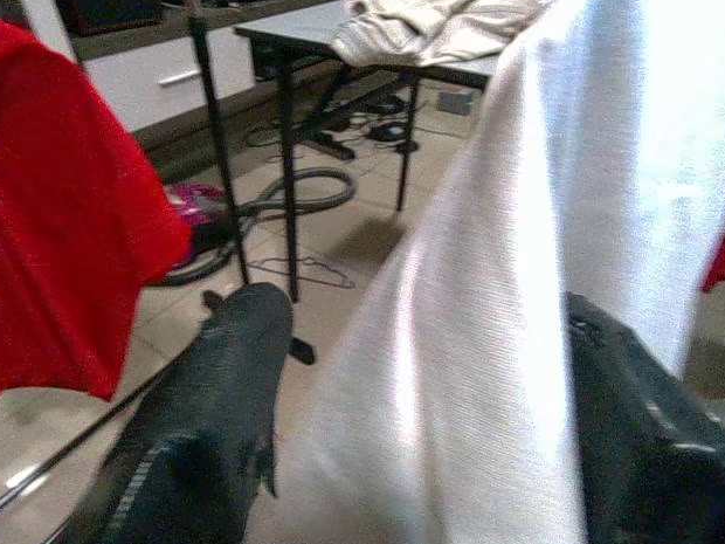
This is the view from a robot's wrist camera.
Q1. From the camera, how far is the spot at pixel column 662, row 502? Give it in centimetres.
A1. 6.1 centimetres

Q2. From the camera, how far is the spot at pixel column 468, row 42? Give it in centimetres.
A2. 73.9 centimetres

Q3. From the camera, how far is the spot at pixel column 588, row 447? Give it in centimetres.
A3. 7.1 centimetres

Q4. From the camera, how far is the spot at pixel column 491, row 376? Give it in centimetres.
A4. 7.4 centimetres

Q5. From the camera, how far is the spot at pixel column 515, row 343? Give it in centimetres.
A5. 7.3 centimetres

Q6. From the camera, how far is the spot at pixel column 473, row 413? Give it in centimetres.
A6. 7.7 centimetres

